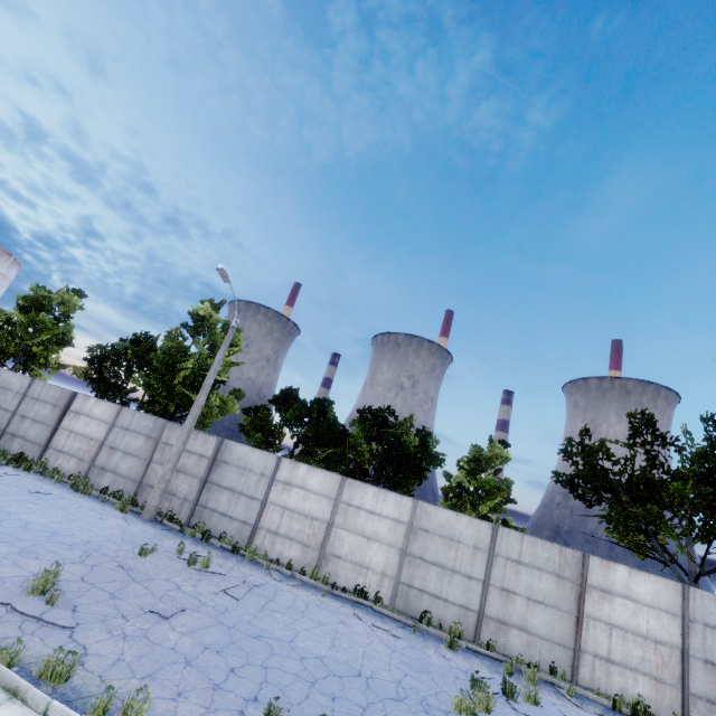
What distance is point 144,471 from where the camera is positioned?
626 inches

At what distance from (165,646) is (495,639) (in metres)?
10.3

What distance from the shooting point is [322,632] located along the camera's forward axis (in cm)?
906

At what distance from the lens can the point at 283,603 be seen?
10.1 meters

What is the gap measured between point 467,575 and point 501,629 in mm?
1777

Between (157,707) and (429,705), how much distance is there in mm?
5295

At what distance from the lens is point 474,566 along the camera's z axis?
1245 centimetres

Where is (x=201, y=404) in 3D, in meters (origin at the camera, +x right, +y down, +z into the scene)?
(-6.70, 1.99, 15.36)

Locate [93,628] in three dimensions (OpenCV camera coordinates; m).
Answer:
(-4.71, 4.81, 6.37)

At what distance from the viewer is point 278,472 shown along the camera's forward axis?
14922 millimetres

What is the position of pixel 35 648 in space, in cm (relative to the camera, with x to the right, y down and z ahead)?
(-492, 442, 545)

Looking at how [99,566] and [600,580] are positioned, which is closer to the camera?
[99,566]

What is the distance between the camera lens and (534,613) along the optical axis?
38.5ft

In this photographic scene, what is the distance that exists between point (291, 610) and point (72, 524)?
7.31 m

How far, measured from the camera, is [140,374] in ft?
58.9

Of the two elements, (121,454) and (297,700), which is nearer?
(297,700)

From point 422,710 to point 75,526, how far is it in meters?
10.8

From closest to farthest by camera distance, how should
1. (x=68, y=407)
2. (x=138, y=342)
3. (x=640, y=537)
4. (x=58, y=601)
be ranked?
(x=58, y=601) < (x=640, y=537) < (x=68, y=407) < (x=138, y=342)

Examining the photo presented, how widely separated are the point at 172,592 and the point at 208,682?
3435 millimetres

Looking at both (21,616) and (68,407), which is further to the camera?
(68,407)

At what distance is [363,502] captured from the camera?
1393 cm

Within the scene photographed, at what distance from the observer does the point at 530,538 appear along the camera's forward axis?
12.4 metres

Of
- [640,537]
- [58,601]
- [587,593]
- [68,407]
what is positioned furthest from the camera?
[68,407]
